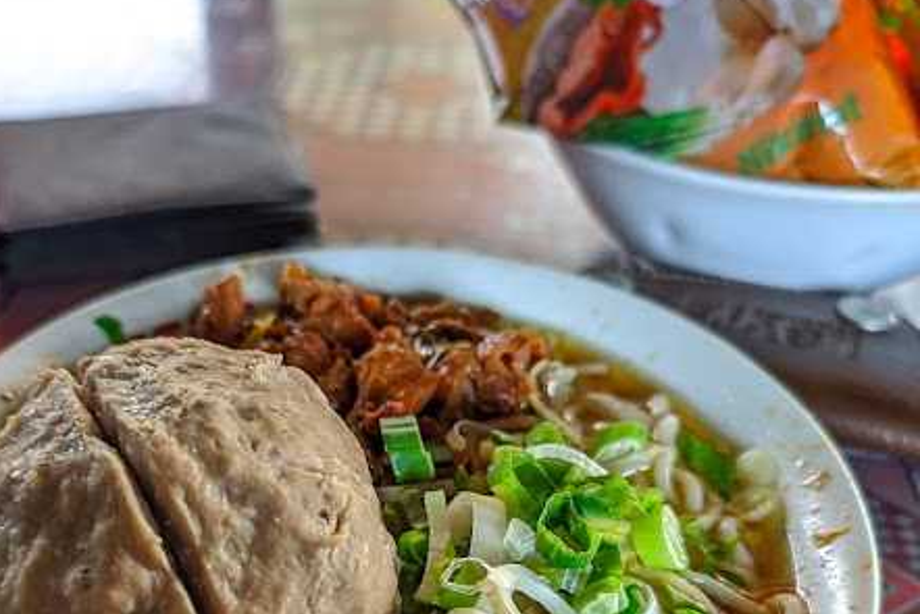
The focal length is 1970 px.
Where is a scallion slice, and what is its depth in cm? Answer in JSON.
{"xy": [436, 546], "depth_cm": 45.5}
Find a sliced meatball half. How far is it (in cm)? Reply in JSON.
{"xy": [80, 604], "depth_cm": 38.6}
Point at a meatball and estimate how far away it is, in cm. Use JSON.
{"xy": [163, 560], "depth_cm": 38.6}
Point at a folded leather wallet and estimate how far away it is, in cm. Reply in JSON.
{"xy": [136, 192], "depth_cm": 58.9}
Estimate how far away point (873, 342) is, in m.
0.55
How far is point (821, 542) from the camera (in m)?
0.46
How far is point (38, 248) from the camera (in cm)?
58.3
